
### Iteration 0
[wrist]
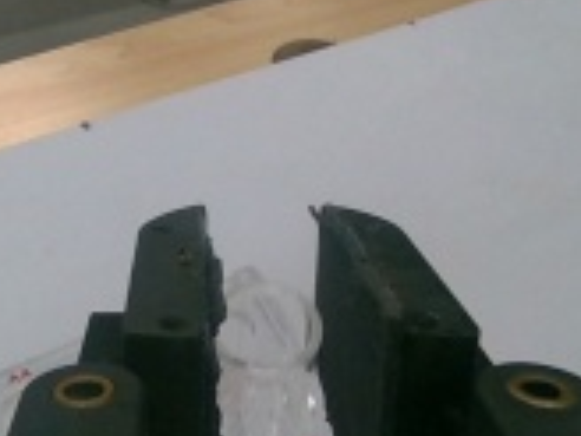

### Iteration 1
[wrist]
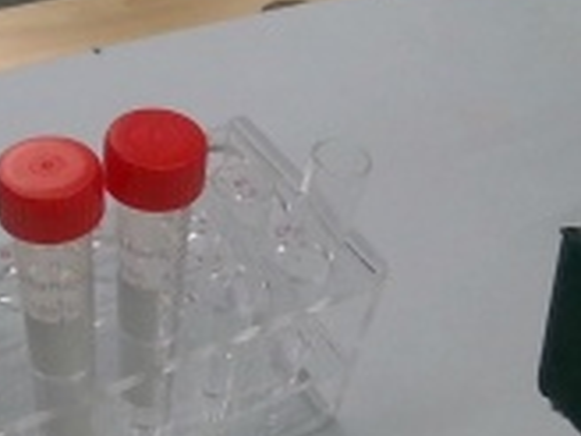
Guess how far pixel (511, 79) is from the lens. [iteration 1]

44.7 centimetres.

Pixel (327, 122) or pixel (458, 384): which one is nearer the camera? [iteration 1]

Pixel (458, 384).

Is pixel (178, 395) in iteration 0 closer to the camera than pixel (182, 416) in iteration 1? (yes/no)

Yes.

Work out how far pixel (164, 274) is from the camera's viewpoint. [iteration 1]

17.1 centimetres.

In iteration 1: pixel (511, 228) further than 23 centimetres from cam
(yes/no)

Yes.

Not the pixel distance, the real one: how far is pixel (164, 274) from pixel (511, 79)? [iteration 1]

32.5 centimetres.

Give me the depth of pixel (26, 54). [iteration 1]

43.7 centimetres.

